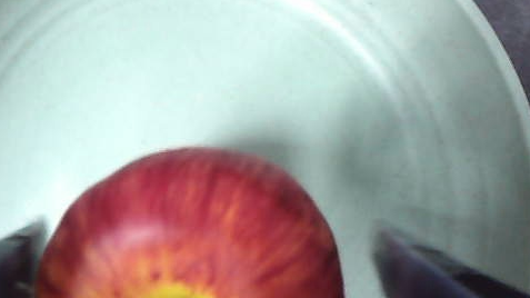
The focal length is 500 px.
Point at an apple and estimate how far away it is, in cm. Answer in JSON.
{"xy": [195, 259], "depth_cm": 9.3}
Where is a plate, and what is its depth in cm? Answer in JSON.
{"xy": [148, 12], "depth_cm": 16.9}
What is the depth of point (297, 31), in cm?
16.0
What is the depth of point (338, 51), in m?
0.16
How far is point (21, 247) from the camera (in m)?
0.11
